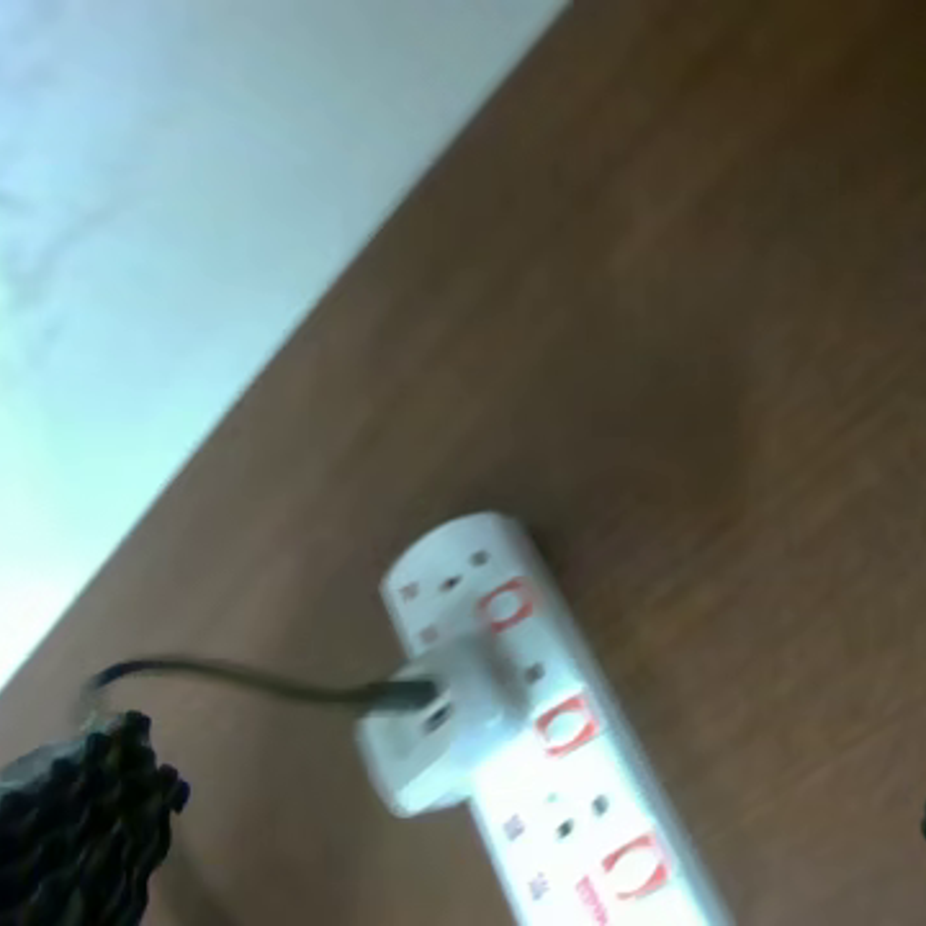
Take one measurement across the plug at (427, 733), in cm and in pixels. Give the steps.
Physical size: about 6.8 cm
Opposite edges: (365, 765), (521, 687)
Size in the image = sqrt((521 - 365)^2 + (765 - 687)^2) = 174 px
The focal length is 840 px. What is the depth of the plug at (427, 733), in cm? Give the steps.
Depth = focal length * physical size / size in the image = 840 * 6.8 / 174 = 32.8 cm
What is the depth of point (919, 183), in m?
0.311
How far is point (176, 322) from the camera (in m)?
0.473
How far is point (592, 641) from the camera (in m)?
0.350
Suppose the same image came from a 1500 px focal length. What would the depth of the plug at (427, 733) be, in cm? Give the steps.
Depth = focal length * physical size / size in the image = 1500 * 6.8 / 174 = 58.6 cm
